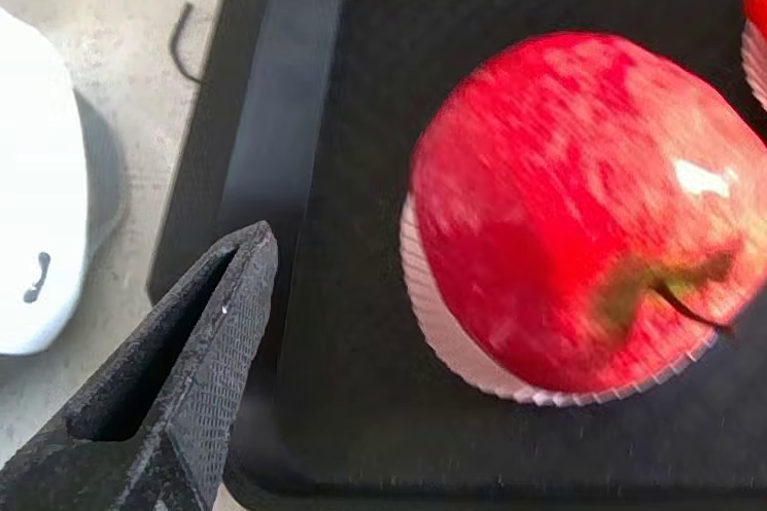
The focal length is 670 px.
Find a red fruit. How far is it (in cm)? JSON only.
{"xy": [593, 187], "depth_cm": 12.5}
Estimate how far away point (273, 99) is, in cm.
25.4
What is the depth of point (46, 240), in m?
0.24
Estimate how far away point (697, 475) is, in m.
0.17
